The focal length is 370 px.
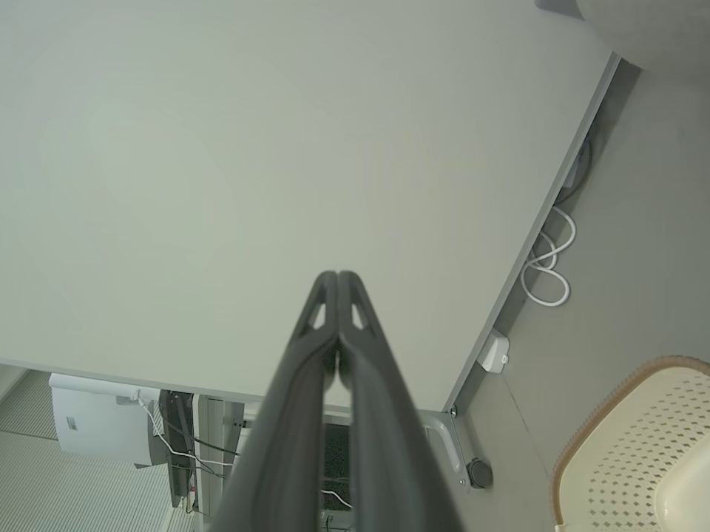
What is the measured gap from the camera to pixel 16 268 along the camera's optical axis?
0.721 meters

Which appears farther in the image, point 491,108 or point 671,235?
point 491,108

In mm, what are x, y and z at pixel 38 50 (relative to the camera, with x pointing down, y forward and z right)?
(-343, 526, -503)

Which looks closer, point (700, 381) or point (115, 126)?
point (700, 381)

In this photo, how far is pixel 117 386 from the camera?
104.3 centimetres

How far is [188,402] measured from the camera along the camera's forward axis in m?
1.067

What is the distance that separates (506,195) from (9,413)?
2.730 meters

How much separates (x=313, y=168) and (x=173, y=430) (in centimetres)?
98.6

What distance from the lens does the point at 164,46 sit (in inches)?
21.25

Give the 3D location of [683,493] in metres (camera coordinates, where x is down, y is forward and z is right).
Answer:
(0.288, 0.444, 0.414)

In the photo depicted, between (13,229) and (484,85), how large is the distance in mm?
932

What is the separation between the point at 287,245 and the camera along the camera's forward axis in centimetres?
72.6

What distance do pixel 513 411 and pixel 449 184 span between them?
0.536m

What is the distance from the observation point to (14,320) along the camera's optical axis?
0.787 m

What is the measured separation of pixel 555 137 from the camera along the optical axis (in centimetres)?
64.6

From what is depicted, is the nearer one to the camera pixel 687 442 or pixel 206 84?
pixel 687 442

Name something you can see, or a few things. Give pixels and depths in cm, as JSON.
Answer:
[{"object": "basket", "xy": [640, 414], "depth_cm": 41.5}]

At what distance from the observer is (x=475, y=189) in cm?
68.7
